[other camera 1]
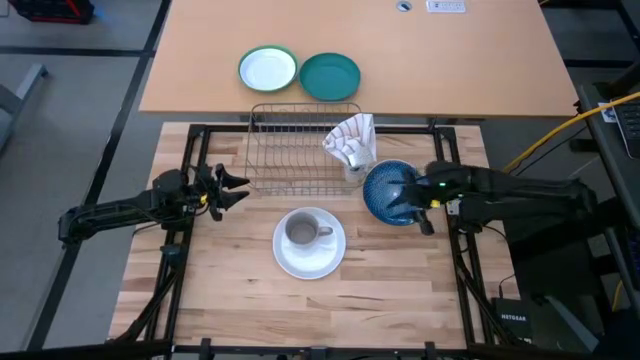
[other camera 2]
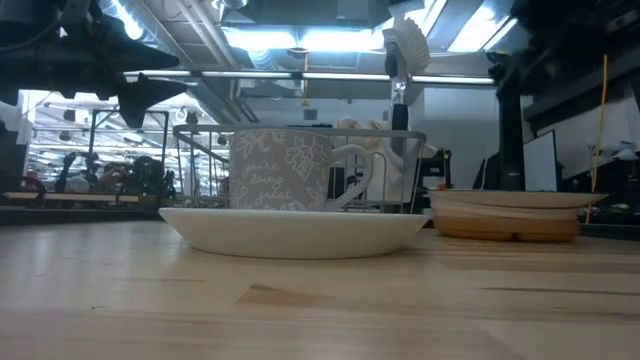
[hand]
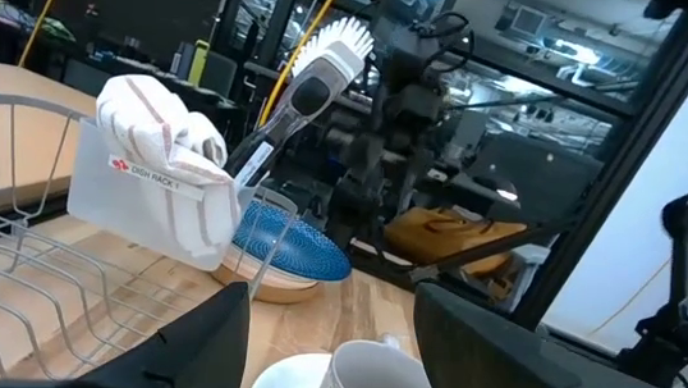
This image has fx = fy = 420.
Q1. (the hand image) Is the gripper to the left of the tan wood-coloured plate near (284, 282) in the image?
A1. no

